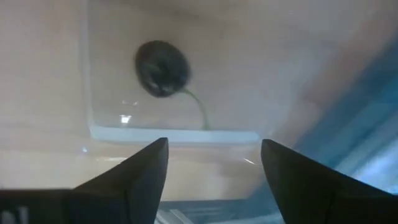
[request] am I lined up on the dark berry @ (161, 68) to within 3 centimetres
Return JSON.
[reply] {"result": false}
[request] How far does the hand need to go straight ahead to be even with the dark berry @ (161, 68) in cm? Return JSON.
[reply] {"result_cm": 1.5}
